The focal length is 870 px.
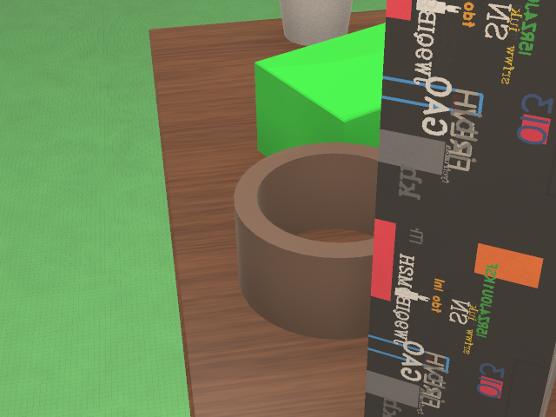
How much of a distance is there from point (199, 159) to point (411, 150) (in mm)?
312

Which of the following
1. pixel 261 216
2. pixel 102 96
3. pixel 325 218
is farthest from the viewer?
pixel 102 96

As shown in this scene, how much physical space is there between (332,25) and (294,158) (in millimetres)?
246

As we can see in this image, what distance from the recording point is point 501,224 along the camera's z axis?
0.24 meters

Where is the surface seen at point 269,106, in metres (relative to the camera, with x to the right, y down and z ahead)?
(-0.005, -0.060, 0.513)

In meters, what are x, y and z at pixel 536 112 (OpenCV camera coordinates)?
(0.064, -0.024, 0.217)

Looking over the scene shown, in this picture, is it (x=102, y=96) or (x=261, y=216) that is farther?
(x=102, y=96)

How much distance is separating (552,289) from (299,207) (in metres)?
0.23

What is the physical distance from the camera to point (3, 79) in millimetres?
2046

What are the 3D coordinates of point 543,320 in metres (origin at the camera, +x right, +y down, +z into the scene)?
(0.076, 0.032, 0.251)

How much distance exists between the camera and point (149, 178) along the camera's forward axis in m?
1.68

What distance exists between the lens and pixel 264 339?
40.7 centimetres

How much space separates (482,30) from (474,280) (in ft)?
0.25

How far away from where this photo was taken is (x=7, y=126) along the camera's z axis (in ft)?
6.11

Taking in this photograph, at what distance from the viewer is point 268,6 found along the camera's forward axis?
93.76 inches

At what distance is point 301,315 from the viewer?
0.40m

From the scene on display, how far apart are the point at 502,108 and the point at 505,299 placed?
2.40 inches

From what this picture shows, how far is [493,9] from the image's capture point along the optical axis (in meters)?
0.21

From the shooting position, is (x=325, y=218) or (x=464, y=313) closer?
(x=464, y=313)

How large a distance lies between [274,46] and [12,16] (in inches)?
73.80

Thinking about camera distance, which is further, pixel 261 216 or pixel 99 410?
pixel 99 410

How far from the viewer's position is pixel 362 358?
0.40m

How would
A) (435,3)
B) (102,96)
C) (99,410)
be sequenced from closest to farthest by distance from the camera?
(435,3)
(99,410)
(102,96)
